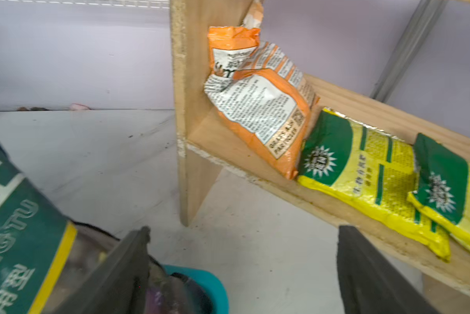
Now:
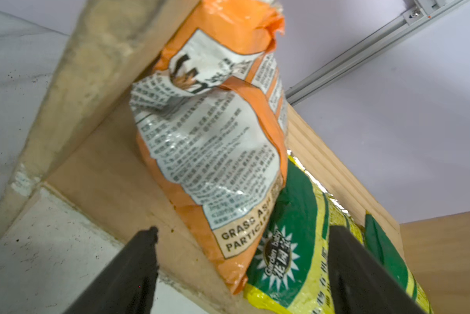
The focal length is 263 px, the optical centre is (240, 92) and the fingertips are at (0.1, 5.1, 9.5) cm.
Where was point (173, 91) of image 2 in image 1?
[219, 79]
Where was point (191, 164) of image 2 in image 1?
[239, 111]
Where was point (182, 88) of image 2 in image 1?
[221, 76]
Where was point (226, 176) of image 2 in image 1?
[258, 112]
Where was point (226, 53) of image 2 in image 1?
[227, 52]
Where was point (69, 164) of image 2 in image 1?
[196, 132]
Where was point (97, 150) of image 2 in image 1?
[206, 126]
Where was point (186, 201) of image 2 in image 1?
[247, 134]
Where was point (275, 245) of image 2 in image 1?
[316, 155]
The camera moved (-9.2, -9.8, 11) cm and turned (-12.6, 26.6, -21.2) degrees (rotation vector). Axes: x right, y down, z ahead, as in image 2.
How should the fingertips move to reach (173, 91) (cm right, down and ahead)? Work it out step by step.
In image 1: (219, 79)
Lens distortion: small
With the camera's turn undone = (219, 79) rotated by (12.6, -26.6, 21.2) degrees = (100, -21)
Disparity in y = -21 - 91 = -112 px
Pixels from centre = -21 - 92 = -113 px
Depth = (focal length * move down - pixels from centre * move ahead) / disparity = (263 * (-9.8) - (-113) * 11) / (-112) = (-2577.4 - (-1243)) / (-112) = -1334.4 / (-112) = 11.9 cm
Right of the camera = (x - centre x) * depth / focal length = (173 - 240) * 11.9 / 263 = -3.0 cm
Down from the camera = (y - centre y) * depth / focal length = (91 - 92) * 11.9 / 263 = 0.0 cm
Offset = (right, down, depth) - fingertips = (-3.0, 0.0, 11.9) - (0.1, 5.1, 9.5) = (-3.1, -5.1, 2.4) cm
Would closing now pinch that exact spot? no
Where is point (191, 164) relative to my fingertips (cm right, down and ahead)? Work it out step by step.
In image 1: (239, 111)
Lens distortion: small
With the camera's turn undone = (239, 111) rotated by (12.6, -26.6, 21.2) degrees = (113, 25)
Disparity in y = 25 - 164 = -139 px
Pixels from centre = 25 - 92 = -67 px
Depth = (focal length * move down - pixels from centre * move ahead) / disparity = (263 * (-9.8) - (-67) * 11) / (-139) = (-2577.4 - (-737)) / (-139) = -1840.4 / (-139) = 13.2 cm
Right of the camera ≈ -2.5 cm
Down from the camera ≈ 3.4 cm
Offset = (right, down, depth) - fingertips = (-2.5, 3.4, 13.2) - (0.1, 5.1, 9.5) = (-2.6, -1.7, 3.7) cm
Would closing now pinch that exact spot? no
